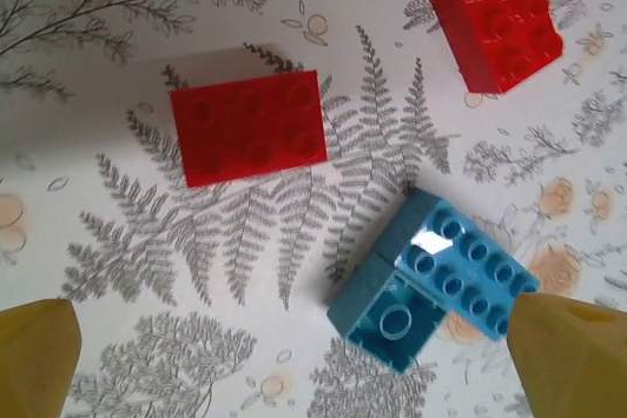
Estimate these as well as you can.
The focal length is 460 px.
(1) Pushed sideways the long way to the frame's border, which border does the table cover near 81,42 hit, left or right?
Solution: right
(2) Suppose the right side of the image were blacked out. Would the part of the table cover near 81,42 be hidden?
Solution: no
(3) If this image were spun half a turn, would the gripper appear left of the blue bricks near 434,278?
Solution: no
